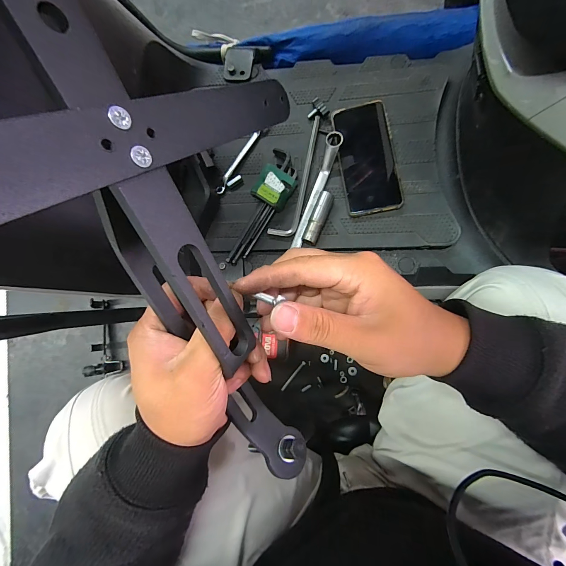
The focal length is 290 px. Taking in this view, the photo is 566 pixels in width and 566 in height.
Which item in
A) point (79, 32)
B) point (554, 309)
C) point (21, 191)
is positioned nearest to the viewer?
point (21, 191)

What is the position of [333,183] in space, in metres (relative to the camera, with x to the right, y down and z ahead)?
(0.076, -0.150, 0.441)

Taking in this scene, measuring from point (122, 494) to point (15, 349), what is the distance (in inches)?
35.10

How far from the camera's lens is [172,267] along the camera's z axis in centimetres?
16.2

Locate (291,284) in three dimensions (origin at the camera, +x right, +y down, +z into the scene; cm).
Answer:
(0.6, 0.1, 20.1)

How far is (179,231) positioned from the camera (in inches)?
6.48

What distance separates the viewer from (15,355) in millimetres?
823

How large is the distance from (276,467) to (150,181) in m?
0.246

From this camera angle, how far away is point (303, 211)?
0.445 metres

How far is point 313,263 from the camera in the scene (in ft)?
0.642

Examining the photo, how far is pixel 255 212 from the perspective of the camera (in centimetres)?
45.6

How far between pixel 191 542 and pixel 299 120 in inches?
21.88

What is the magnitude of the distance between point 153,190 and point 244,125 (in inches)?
3.29

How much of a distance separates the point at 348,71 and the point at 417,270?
0.342 m

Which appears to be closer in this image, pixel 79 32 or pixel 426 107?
pixel 79 32

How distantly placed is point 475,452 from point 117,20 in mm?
666

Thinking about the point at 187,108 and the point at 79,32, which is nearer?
the point at 79,32

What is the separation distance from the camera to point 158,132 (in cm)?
15.0

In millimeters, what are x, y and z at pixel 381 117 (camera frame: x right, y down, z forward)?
(144, -242, 426)

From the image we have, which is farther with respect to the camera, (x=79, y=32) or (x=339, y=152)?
(x=339, y=152)

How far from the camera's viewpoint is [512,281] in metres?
0.287

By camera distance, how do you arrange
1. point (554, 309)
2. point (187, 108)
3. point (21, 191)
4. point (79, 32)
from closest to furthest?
point (21, 191), point (79, 32), point (187, 108), point (554, 309)

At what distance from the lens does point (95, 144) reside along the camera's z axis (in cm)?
12.7
